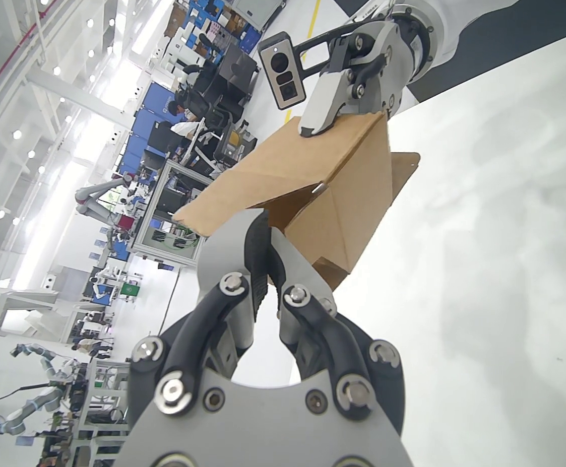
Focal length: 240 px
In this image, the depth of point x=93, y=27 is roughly 620cm.
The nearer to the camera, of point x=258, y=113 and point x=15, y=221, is point x=258, y=113.
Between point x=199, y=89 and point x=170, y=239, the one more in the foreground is point x=170, y=239.
